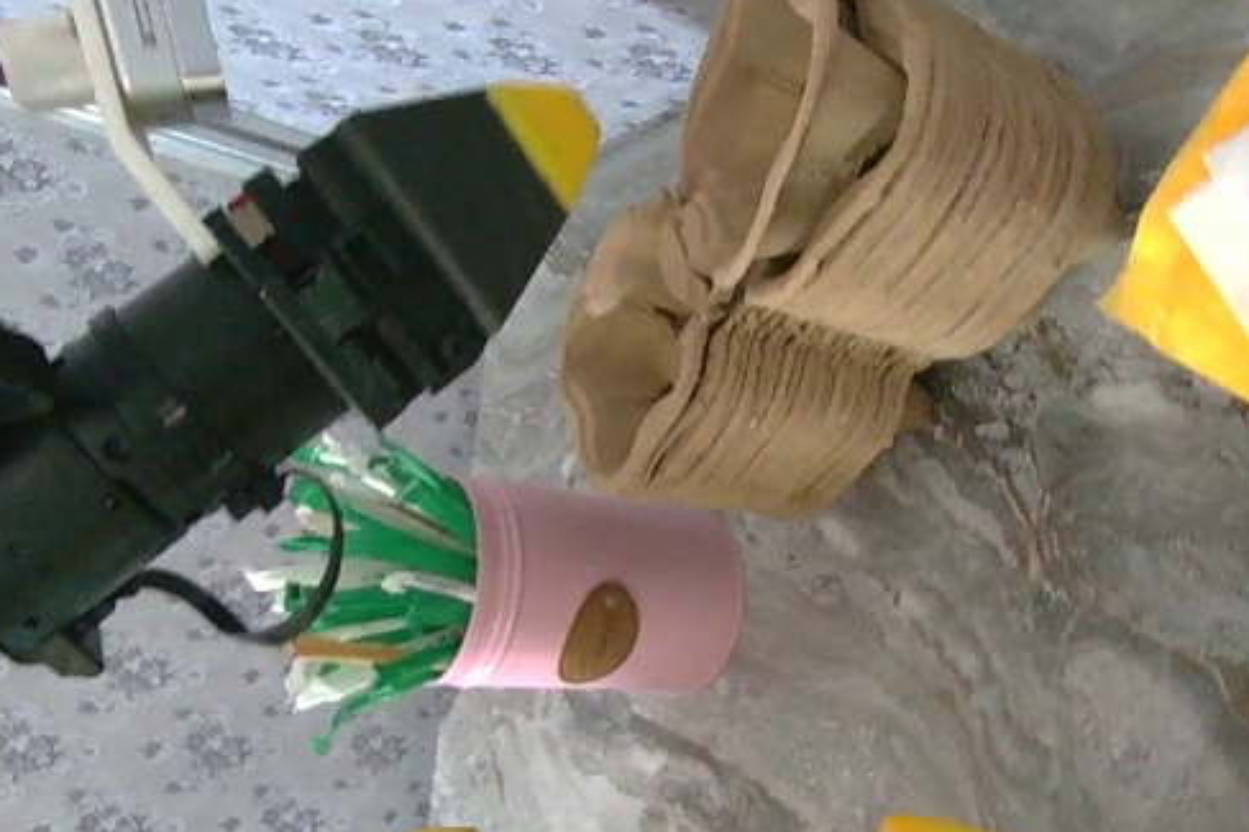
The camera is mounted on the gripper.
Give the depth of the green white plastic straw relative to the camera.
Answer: 45.5 centimetres.
